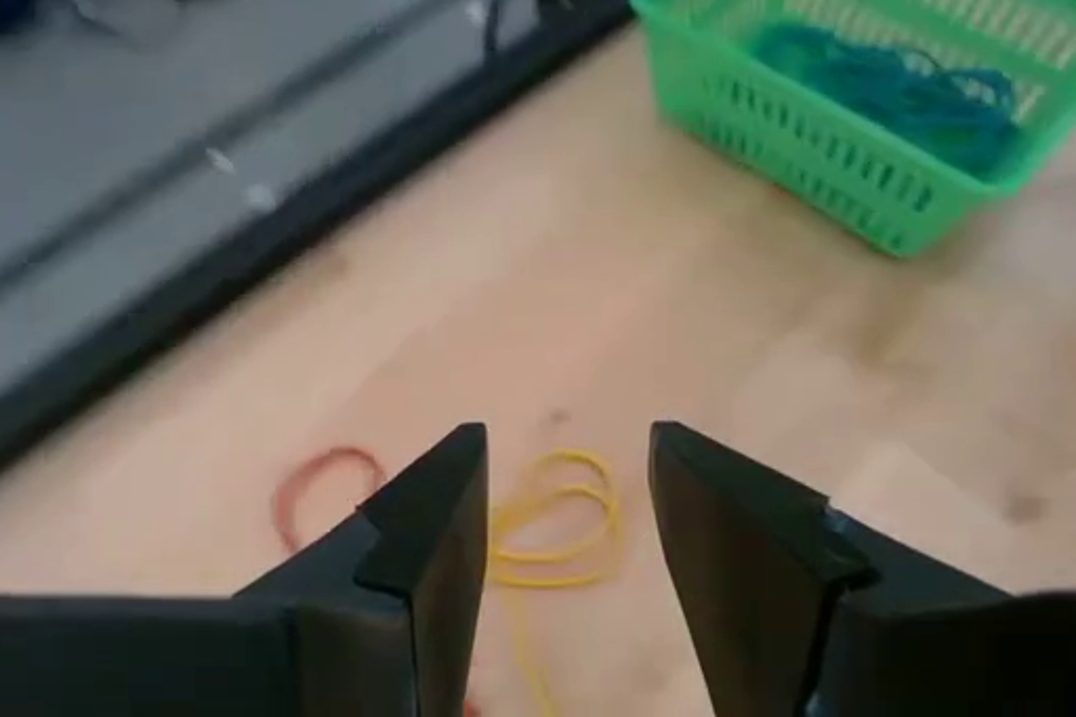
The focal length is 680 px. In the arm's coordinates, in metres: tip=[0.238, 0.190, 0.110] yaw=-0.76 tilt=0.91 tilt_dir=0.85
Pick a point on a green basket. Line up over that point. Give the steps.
Green basket: at (990, 13)
Spot straight below the gripper: (559, 611)
Gap right in the image ≈ 0.179 m
Gap up in the image ≈ 0.210 m
Image right, in the arm's axes = (cos(yaw), sin(yaw)) = (cos(-0.76), sin(-0.76)) = (0.725, -0.689)
Image up, in the arm's axes = (-sin(yaw), cos(yaw)) = (0.689, 0.725)
Move = gap right × image right + gap up × image up = 0.179 × (0.725, -0.689) + 0.210 × (0.689, 0.725) = (0.274, 0.029) m
New position = tip + move = (0.238, 0.190) + (0.274, 0.029) = (0.512, 0.219) m
Length of the move = √(0.274² + 0.029²) = 0.276 m
Lined up to begin with (within 0.02 m)? 0.276 ≥ 0.02, so no
